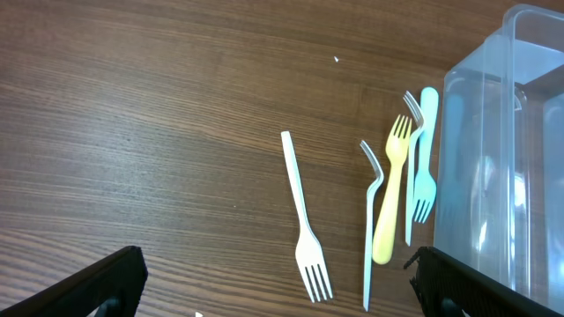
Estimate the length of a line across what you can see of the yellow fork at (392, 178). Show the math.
Real size ≈ 16.6 cm
Edges: (379, 263), (402, 115)
Size in pixels = sqrt((402 - 379)^2 + (263 - 115)^2) = 150 px
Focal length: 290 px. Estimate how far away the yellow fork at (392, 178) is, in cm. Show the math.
Depth = focal length * real size / size in pixels = 290 * 16.6 / 150 = 32.1 cm
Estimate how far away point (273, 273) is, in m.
0.274
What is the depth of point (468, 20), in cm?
37.7
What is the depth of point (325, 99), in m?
0.322
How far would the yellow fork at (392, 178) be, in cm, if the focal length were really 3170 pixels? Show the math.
Depth = focal length * real size / size in pixels = 3170 * 16.6 / 150 = 350.8 cm
